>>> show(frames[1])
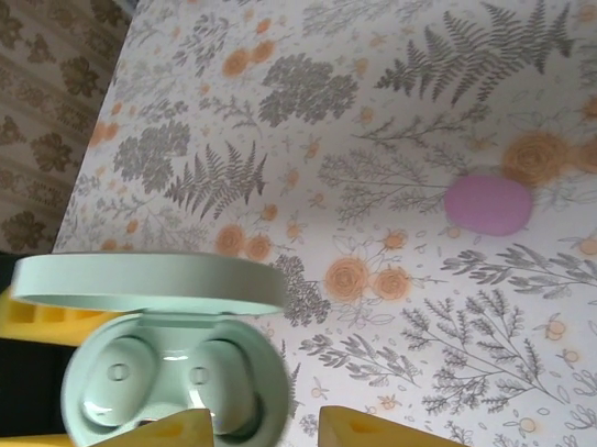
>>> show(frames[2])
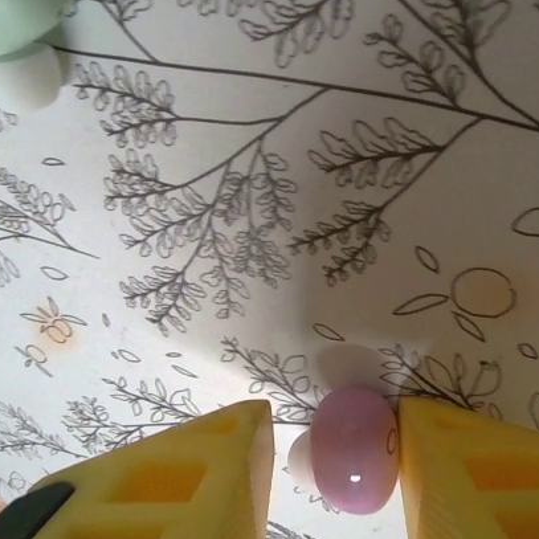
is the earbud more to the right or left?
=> right
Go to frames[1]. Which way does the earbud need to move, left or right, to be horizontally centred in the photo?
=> right
